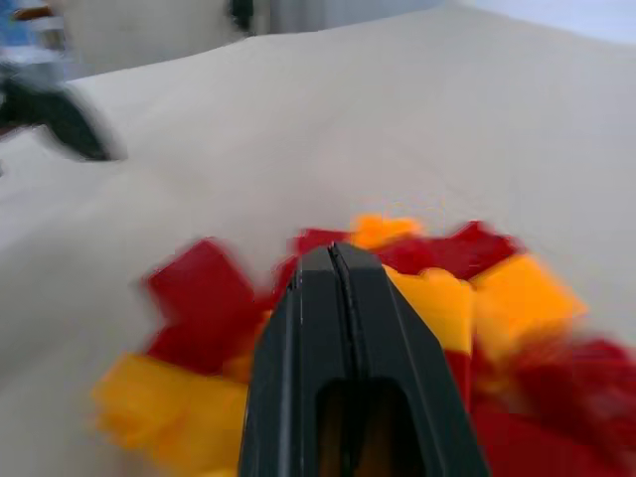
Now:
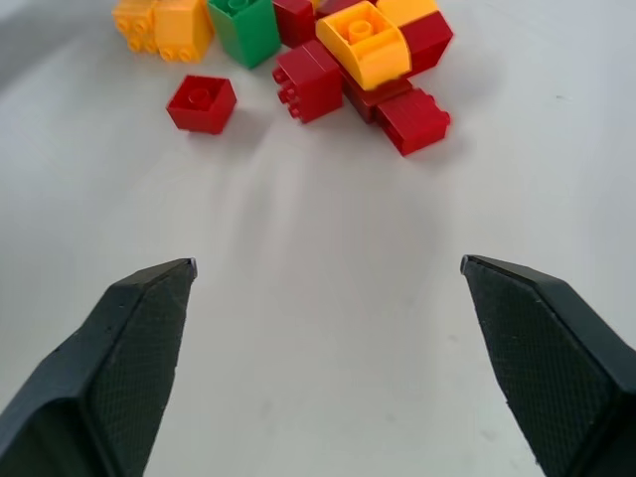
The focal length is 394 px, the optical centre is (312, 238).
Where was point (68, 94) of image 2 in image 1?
out of view
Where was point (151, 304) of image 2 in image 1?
on the gripper
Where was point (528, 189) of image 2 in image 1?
out of view
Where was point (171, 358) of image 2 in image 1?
on the gripper
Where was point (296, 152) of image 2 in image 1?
out of view
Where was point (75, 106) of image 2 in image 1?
out of view
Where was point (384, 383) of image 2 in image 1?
out of view
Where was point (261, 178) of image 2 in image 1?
out of view
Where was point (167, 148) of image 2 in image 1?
out of view
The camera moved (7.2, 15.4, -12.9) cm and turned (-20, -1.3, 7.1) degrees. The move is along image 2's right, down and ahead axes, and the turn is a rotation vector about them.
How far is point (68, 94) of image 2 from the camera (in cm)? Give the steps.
Match in image 1: out of view, so can't triangulate
Depth ≈ 27.4 cm
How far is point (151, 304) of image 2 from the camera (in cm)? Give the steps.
Match in image 1: it moves with the camera, so can't triangulate
Depth ≈ 7.4 cm
